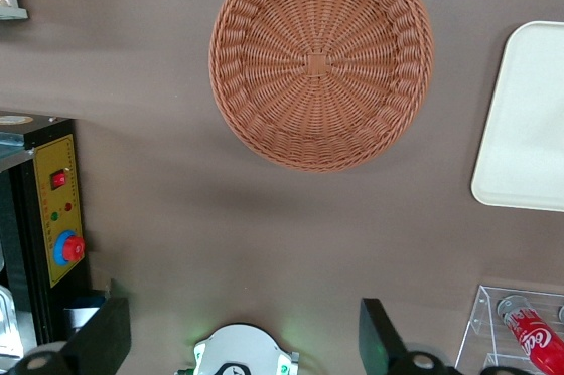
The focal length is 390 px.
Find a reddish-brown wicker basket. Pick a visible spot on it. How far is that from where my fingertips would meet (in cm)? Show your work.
Where the fingertips would meet: at (247, 304), depth ≈ 16.3 cm
Reddish-brown wicker basket: at (321, 50), depth ≈ 54.6 cm
Forward = object depth - fingertip depth = 54.6 - 16.3 = 38.3 cm
Right of the fingertips ≈ 7.5 cm
Down from the fingertips ≈ -23.2 cm
Total distance = sqrt(forward^2 + right^2 + down^2) = sqrt(38.3^2 + 7.5^2 + (-23.2)^2) = 45.4 cm
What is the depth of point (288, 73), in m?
0.56
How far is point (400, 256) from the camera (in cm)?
65.5
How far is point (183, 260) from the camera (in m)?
0.70
